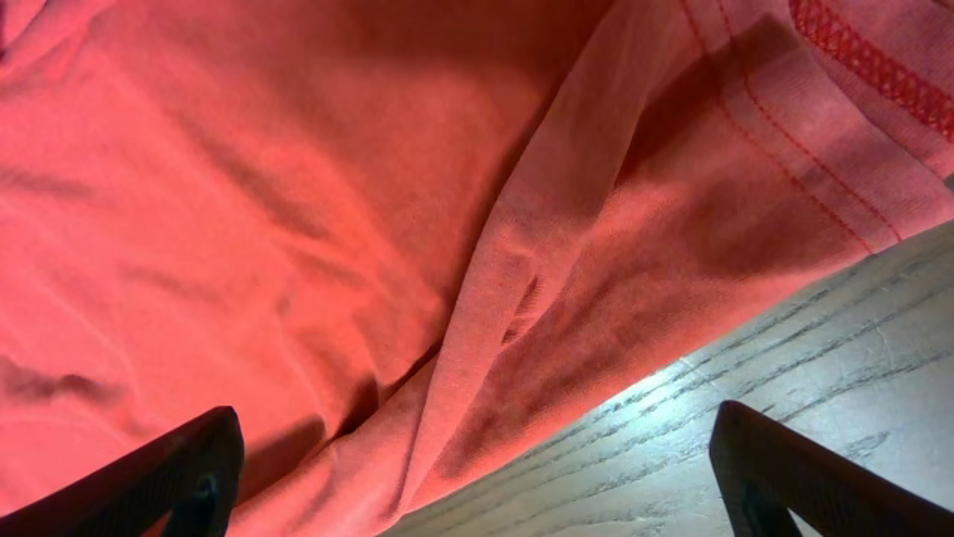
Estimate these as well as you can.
Q: How far is it from the fingertips to the red cloth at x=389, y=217?
1: 8.7 cm
2: 14.3 cm
A: 1
